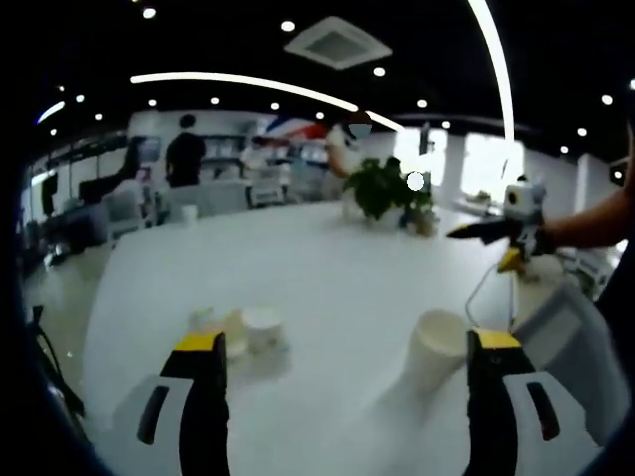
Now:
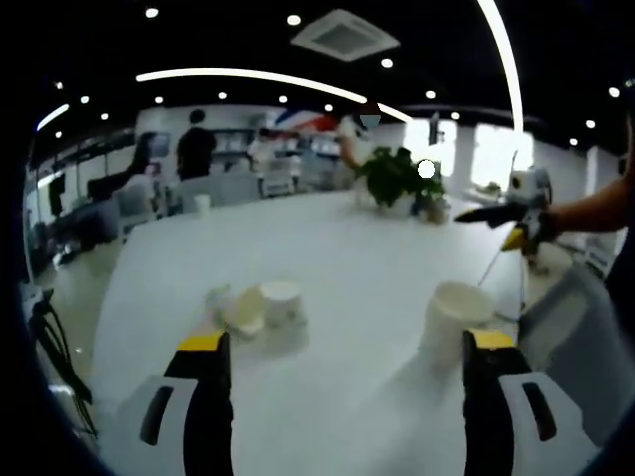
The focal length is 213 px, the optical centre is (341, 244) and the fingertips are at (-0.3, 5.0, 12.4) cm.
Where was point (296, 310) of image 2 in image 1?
[278, 337]
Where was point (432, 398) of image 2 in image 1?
[416, 421]
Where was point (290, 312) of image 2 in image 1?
[271, 339]
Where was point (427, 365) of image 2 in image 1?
[410, 390]
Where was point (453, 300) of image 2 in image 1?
[436, 330]
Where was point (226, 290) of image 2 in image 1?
[209, 313]
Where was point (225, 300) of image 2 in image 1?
[208, 322]
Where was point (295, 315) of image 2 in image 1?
[277, 342]
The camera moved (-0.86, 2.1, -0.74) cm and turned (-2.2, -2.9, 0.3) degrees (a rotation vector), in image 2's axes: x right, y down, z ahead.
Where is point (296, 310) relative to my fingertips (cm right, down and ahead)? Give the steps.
Same point in image 1: (278, 337)
Lens distortion: too large to triangulate
Depth: about 22.8 cm
Right of the camera: about -5.0 cm
Down from the camera: about 7.5 cm
From the fingertips = (right, down, depth) - fingertips = (-5.0, 7.5, 22.8) - (-0.3, 5.0, 12.4) = (-4.7, 2.5, 10.4) cm
Would closing now pinch that exact spot? no
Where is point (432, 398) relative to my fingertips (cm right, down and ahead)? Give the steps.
Same point in image 1: (416, 421)
Lens distortion: too large to triangulate
Depth: about 18.2 cm
Right of the camera: about 10.6 cm
Down from the camera: about 17.9 cm
From the fingertips = (right, down, depth) - fingertips = (10.6, 17.9, 18.2) - (-0.3, 5.0, 12.4) = (10.9, 12.9, 5.8) cm
Would closing now pinch that exact spot? no
